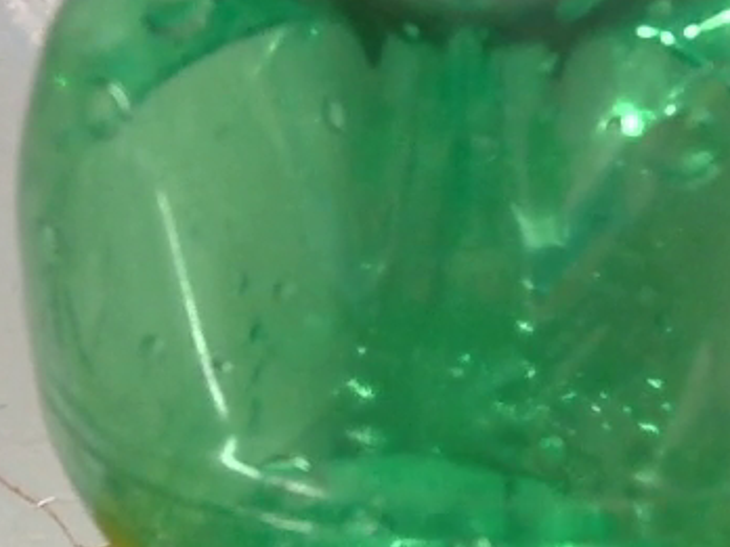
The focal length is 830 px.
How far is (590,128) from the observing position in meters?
0.092

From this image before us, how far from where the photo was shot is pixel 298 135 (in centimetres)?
9.1

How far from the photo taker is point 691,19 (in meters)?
0.094

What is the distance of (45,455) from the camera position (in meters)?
0.124

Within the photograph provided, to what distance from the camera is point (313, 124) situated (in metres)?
0.091

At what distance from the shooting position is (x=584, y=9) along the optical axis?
0.095m

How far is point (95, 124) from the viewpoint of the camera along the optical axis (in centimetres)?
10.2

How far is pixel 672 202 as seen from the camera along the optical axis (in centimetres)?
9.3

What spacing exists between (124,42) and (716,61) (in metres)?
0.070

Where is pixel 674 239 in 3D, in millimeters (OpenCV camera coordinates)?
(36, -4, 93)

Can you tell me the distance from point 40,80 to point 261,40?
0.030 metres

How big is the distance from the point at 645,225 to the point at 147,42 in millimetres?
62

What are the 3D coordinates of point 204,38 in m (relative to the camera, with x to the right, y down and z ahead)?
(-0.019, -0.027, 0.098)

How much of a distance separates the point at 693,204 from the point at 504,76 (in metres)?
0.026

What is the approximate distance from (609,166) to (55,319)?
0.074 metres

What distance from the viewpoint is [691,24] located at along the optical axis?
94 mm

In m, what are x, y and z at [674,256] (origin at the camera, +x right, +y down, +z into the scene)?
(0.036, -0.002, 0.093)
